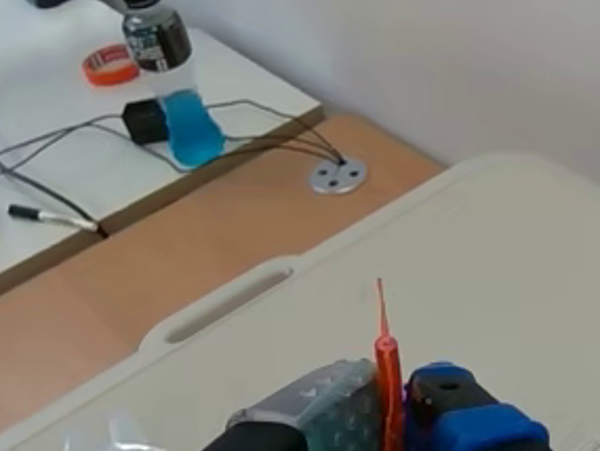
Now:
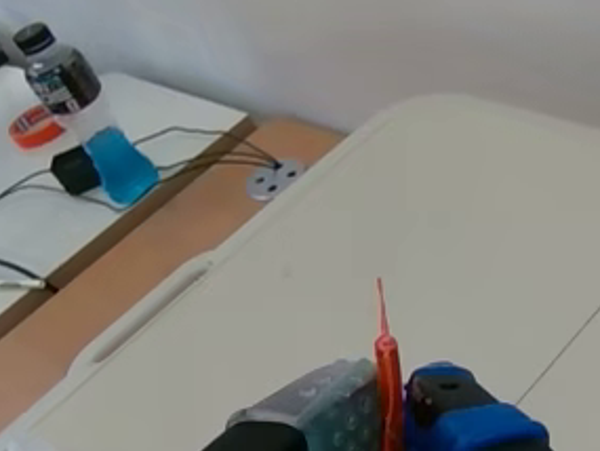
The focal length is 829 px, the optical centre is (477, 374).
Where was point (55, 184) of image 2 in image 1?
[122, 130]
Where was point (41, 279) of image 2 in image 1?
[94, 221]
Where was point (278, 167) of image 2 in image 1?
[343, 164]
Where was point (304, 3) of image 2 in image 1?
[405, 20]
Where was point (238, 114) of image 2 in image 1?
[311, 102]
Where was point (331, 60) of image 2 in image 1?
[417, 77]
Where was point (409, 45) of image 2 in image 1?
[498, 85]
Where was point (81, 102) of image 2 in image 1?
[170, 63]
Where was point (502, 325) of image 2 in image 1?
[558, 395]
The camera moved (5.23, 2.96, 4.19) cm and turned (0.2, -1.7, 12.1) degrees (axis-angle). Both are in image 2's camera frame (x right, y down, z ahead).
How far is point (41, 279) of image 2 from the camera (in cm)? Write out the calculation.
Same point in image 1: (94, 221)
Lens distortion: small
Corrected for the turn = (94, 221) rotated by (-0.2, 1.7, -12.1) degrees = (101, 306)
Shift in x = 101 - 41 = 60 px
Pixels from centre = 101 - 477 = -376 px
Depth = (focal length * move right - pixels from centre * move ahead) / shift = (829 * 5.23 - (-376) * 4.19) / 60 = (4335.67 - (-1575.44)) / 60 = 5911.11 / 60 = 98.5 cm
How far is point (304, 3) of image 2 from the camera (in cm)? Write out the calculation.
Same point in image 1: (405, 20)
Lens distortion: small
Corrected for the turn = (405, 20) rotated by (-0.2, 1.7, -12.1) degrees = (358, 45)
Shift in x = 358 - 304 = 54 px
Pixels from centre = 358 - 477 = -119 px
Depth = (focal length * move right - pixels from centre * move ahead) / shift = (829 * 5.23 - (-119) * 4.19) / 54 = (4335.67 - (-498.61)) / 54 = 4834.28 / 54 = 89.5 cm
